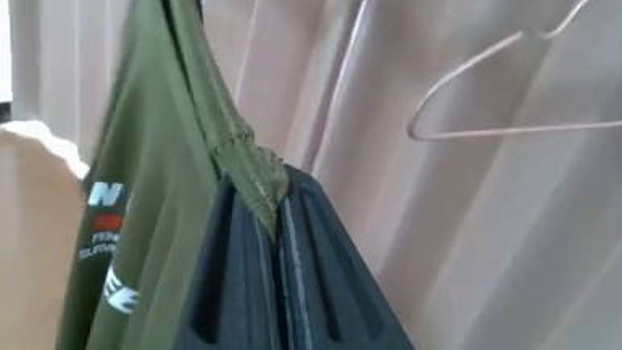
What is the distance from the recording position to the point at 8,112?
68.09 inches

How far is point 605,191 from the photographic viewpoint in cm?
77.2

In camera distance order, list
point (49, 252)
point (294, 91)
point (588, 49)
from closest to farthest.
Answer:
point (588, 49), point (294, 91), point (49, 252)

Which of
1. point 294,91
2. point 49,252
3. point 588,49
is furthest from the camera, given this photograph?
point 49,252

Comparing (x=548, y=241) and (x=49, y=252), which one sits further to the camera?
(x=49, y=252)

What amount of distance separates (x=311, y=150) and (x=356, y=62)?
192mm

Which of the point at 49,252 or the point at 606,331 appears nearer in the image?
the point at 606,331

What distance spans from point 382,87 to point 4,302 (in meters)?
0.96

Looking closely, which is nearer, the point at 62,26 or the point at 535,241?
the point at 535,241

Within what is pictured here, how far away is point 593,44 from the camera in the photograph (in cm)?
72.3

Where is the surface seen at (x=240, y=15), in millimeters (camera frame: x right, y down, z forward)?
(-128, -289, 951)

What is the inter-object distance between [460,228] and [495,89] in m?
0.24

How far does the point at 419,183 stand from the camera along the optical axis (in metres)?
0.90

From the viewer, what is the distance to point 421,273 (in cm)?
96.1

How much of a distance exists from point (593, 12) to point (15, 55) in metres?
1.41

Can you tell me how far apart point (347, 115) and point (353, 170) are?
0.335ft

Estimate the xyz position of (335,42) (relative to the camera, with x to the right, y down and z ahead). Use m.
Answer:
(0.038, -0.218, 0.891)

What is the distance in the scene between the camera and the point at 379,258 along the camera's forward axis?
0.99m

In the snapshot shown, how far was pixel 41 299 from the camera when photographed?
1.14 metres

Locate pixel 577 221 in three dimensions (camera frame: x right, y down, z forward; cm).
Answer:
(37.5, 6.8, 80.4)

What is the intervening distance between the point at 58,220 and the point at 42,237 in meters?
0.08

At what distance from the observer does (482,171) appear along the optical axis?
843mm

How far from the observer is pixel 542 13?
0.73 m
